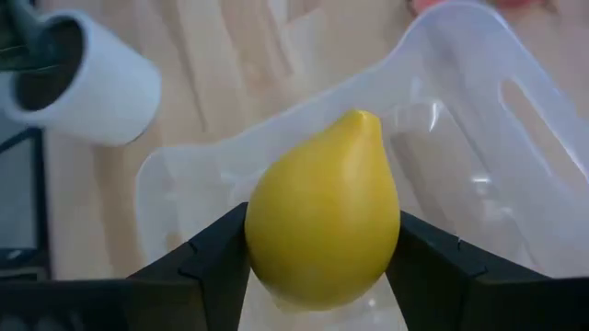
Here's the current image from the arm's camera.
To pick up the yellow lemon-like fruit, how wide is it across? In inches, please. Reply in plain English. My estimate is 1.6 inches.
